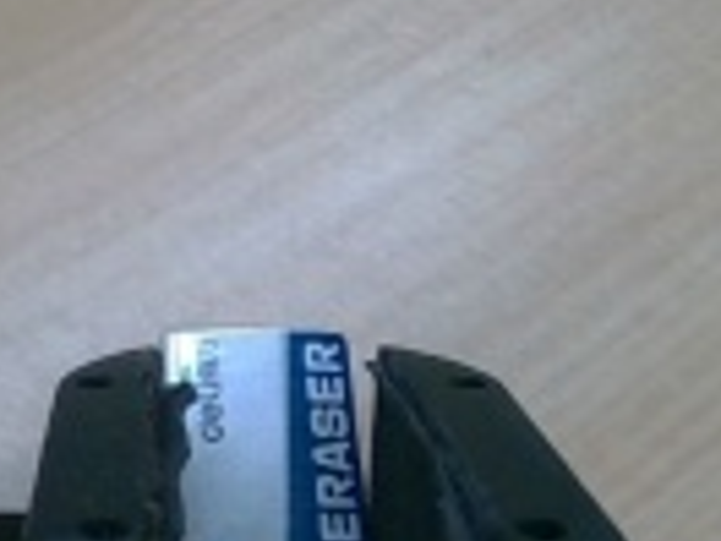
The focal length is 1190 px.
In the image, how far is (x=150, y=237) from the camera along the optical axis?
0.130 meters

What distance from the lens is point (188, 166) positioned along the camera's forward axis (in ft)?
0.448

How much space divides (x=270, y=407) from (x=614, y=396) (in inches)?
1.77

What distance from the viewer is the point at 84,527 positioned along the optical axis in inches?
2.92

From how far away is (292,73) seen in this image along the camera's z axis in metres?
0.147

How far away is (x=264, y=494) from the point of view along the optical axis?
9.5 cm

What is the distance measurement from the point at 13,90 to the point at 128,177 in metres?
0.019

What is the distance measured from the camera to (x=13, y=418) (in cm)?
11.5

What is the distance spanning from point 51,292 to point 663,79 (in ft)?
0.264

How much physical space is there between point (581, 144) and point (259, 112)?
38mm

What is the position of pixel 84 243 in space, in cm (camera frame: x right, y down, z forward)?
(-3.0, -0.3, 12.8)

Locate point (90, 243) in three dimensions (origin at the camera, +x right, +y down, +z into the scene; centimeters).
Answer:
(-3.0, -0.3, 12.8)

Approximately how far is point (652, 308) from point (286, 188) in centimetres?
4.2

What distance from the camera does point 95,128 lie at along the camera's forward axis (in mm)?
137

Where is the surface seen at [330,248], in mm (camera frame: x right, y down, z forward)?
(-4, -2, 133)

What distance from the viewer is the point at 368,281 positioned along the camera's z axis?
132 mm

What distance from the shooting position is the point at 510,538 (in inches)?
2.92
